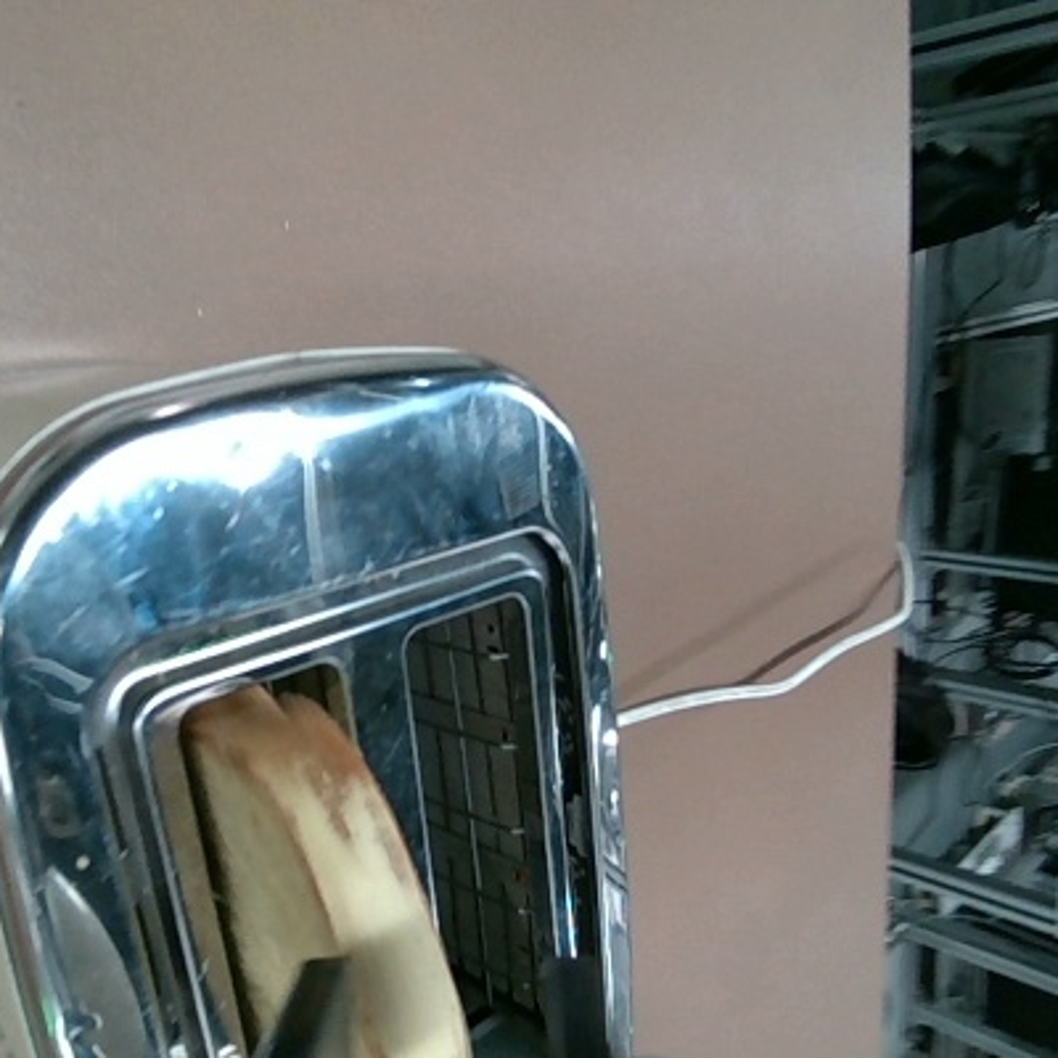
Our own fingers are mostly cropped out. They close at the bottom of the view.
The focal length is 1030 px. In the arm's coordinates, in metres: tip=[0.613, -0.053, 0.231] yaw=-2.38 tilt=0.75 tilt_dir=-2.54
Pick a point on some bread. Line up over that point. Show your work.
Bread: at (331, 927)
Where the gripper would land: (333, 934)
Error right in the image ~ 0.000 m
Error up in the image ~ 0.001 m
Image right, in the arm's axes = (cos(yaw), sin(yaw)) = (cos(-2.38), sin(-2.38)) = (-0.724, -0.690)
Image up, in the arm's axes = (-sin(yaw), cos(yaw)) = (0.690, -0.724)
Move = error right * image right + error up * image up = 0.000 * (-0.724, -0.690) + 0.001 * (0.690, -0.724) = (0.001, -0.001) m
Target = tip + move = (0.613, -0.053) + (0.001, -0.001) = (0.614, -0.054) m
Length of the move = sqrt(0.001**2 + (-0.001)**2) = 0.001 m
Lined up before moving (within 0.02 m)? 0.001 < 0.02, so yes
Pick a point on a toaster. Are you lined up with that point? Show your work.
Toaster: at (252, 551)
Where the gripper would land: (333, 934)
Error right in the image ~ -0.002 m
Error up in the image ~ 0.069 m
Image right, in the arm's axes = (cos(yaw), sin(yaw)) = (cos(-2.38), sin(-2.38)) = (-0.724, -0.690)
Image up, in the arm's axes = (-sin(yaw), cos(yaw)) = (0.690, -0.724)
Move = error right * image right + error up * image up = -0.002 * (-0.724, -0.690) + 0.069 * (0.690, -0.724) = (0.049, -0.049) m
Target = tip + move = (0.613, -0.053) + (0.049, -0.049) = (0.662, -0.102) m
Length of the move = sqrt(0.049**2 + (-0.049)**2) = 0.069 m
Lined up (within 0.02 m)? 0.069 >= 0.02, so no
